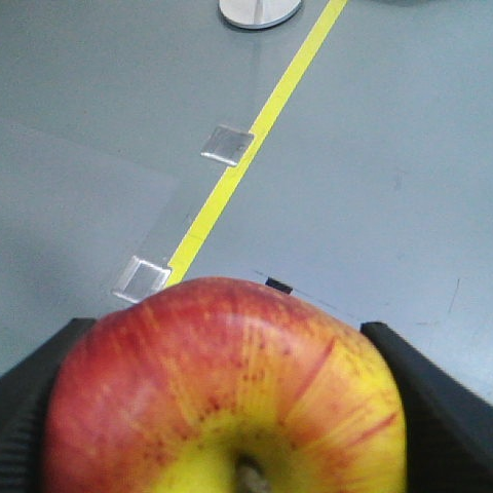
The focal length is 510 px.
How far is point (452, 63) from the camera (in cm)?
141.7
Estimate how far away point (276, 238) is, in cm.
125.0
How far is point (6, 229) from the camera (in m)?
1.43
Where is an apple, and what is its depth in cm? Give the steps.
Pixel: (222, 385)
Endpoints: (54, 385), (394, 385)
Size in pixels = 394 - 54 = 340 px
Physical size ≈ 6.5 cm
Distance from the camera = focal length * physical size / size in pixels = 510 * 6.5 / 340 = 9.8 cm
